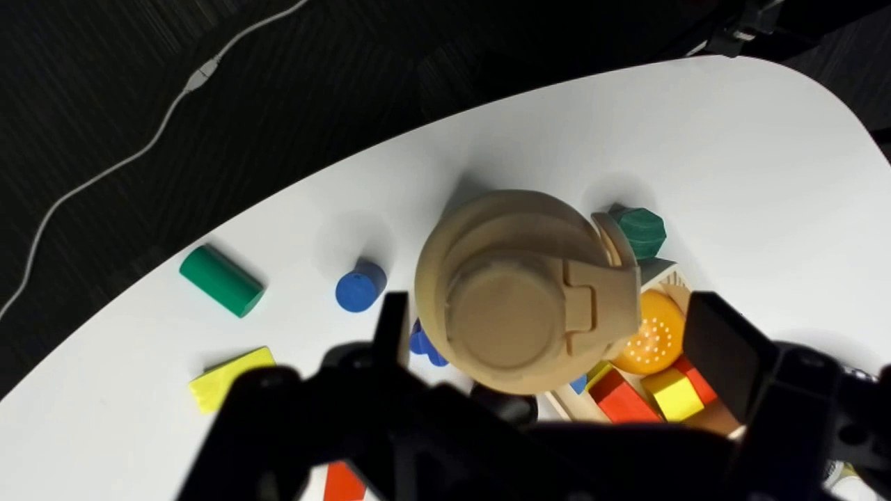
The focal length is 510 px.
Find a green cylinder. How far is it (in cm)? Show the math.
Position in the image: (211, 272)
Endpoints: (189, 254), (255, 304)
Apparent span = √((255 − 189)² + (304 − 254)²) = 83 px
Actual span ≈ 6.4 cm
Distance from the camera = focal length × actual span / apparent span = 510 × 6.4 / 83 = 39.3 cm
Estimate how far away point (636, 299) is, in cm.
17.2
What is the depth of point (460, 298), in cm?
15.9
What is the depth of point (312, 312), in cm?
43.1
